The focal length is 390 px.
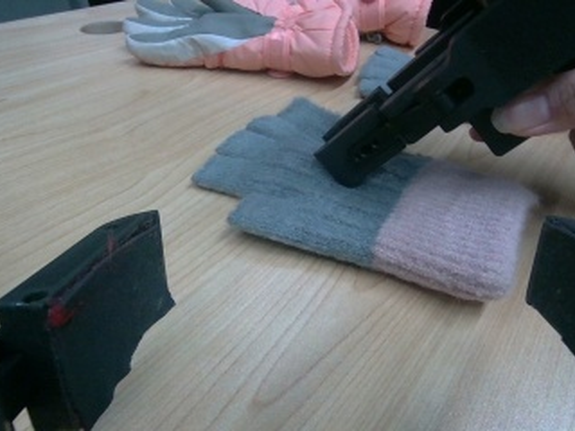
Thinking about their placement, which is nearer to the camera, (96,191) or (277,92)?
(96,191)

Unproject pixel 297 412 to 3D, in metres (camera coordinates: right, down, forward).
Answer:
(0.003, 0.061, 0.121)

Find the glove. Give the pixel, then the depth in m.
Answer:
(335, 203), 0.180 m

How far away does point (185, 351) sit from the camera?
0.138 m

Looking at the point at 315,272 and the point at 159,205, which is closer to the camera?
the point at 315,272

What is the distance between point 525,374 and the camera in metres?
0.129

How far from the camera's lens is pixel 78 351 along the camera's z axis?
0.216 ft

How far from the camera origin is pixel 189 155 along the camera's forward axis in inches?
9.15

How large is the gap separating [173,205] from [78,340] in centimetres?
13.6

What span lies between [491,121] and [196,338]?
14.0 centimetres

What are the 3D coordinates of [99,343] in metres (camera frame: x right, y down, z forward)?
(-0.033, 0.023, 0.072)

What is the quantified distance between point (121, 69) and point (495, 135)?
11.77 inches

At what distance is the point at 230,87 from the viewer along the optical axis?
30.6cm

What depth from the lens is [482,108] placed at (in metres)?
0.135

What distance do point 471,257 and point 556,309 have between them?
0.221 ft

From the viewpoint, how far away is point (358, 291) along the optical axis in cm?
15.7

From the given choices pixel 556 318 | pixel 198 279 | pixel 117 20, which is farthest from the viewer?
pixel 117 20

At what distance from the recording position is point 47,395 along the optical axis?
0.210ft
